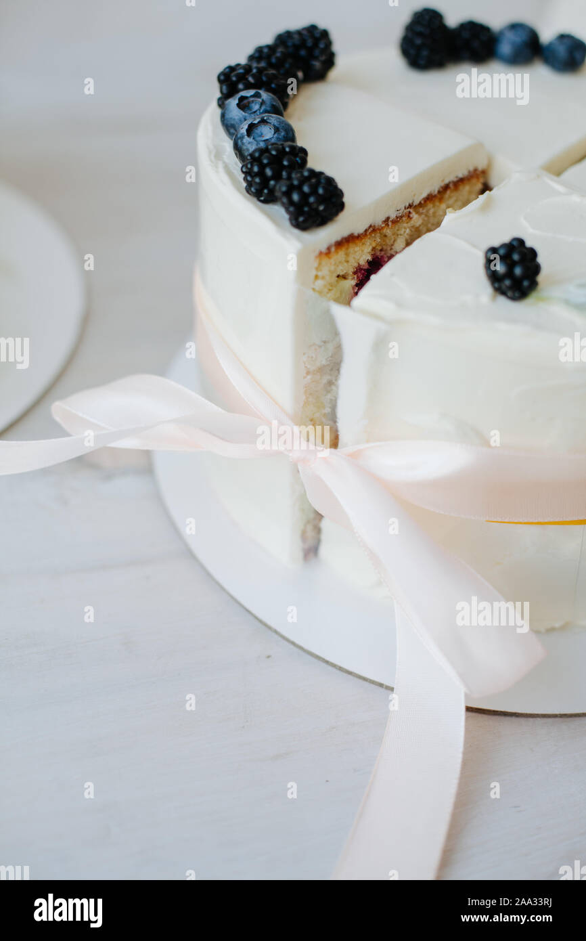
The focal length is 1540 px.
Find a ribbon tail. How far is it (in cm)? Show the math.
Position in the image: (410, 772)
Endpoints: (390, 878), (433, 656)
Span in the image = sqrt((433 - 390)^2 + (878 - 656)^2) = 226 px
Physical span: about 6.7 cm
Depth = focal length * physical span / span in the image = 1540 * 6.7 / 226 = 45.7 cm
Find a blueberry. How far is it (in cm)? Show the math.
Position in the image: (248, 108)
Endpoints: (220, 120), (277, 98)
Span in the image = sqrt((277 - 220)^2 + (120 - 98)^2) = 61 px
Physical span: about 2.0 cm
Depth = focal length * physical span / span in the image = 1540 * 2.0 / 61 = 50.5 cm
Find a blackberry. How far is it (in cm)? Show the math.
Position in the image: (250, 81)
Endpoints: (217, 79), (286, 84)
Span in the image = sqrt((286 - 217)^2 + (84 - 79)^2) = 69 px
Physical span: about 2.3 cm
Depth = focal length * physical span / span in the image = 1540 * 2.3 / 69 = 51.3 cm
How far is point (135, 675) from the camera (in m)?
0.49
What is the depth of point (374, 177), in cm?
48.7
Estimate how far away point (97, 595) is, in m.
0.52
